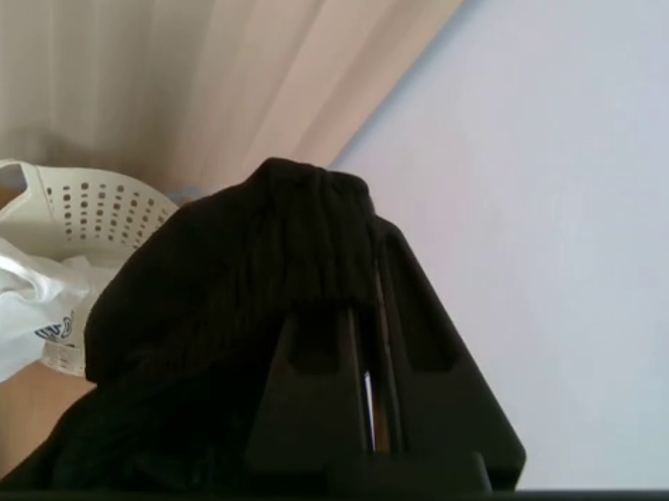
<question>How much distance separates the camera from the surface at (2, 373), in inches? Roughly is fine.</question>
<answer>Estimated at 29 inches.</answer>
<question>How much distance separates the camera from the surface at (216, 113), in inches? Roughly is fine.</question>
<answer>Estimated at 41 inches.</answer>
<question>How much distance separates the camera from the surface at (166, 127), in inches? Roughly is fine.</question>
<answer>Estimated at 42 inches.</answer>
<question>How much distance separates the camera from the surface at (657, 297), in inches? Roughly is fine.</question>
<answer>Estimated at 20 inches.</answer>
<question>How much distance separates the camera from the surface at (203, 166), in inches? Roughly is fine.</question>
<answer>Estimated at 49 inches.</answer>
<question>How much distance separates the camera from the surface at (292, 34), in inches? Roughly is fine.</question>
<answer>Estimated at 34 inches.</answer>
